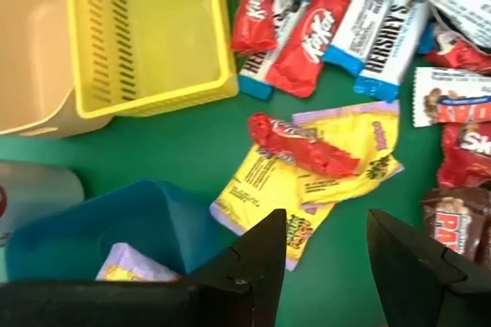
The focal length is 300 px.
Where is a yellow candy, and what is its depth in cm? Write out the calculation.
Location: (260, 191)
Edge pixels: (233, 178), (313, 232)
Apparent size = √((313 − 233)² + (232 − 178)²) = 97 px
Physical size ≈ 7.3 cm
Depth = focal length × physical size / apparent size = 300 × 7.3 / 97 = 22.6 cm
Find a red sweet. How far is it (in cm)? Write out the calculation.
Location: (291, 141)
Edge pixels: (248, 122), (355, 170)
Apparent size = √((355 − 248)² + (170 − 122)²) = 117 px
Physical size ≈ 8.5 cm
Depth = focal length × physical size / apparent size = 300 × 8.5 / 117 = 21.8 cm
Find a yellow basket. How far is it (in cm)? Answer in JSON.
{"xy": [153, 59], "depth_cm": 26.4}
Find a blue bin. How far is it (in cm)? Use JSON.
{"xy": [148, 215], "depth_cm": 25.1}
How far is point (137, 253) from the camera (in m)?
0.216
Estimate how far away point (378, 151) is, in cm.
20.5
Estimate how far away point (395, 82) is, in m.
0.213
